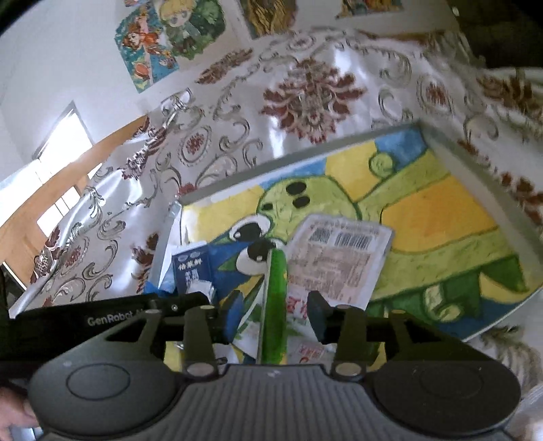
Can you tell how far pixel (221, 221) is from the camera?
~31.2 cm
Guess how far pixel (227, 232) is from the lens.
~29.6 cm
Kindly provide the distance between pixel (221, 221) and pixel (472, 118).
~37.8 cm
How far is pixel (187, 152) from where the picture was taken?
~38.2 cm
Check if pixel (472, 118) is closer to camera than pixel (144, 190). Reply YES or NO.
YES
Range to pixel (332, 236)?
~22.9 cm
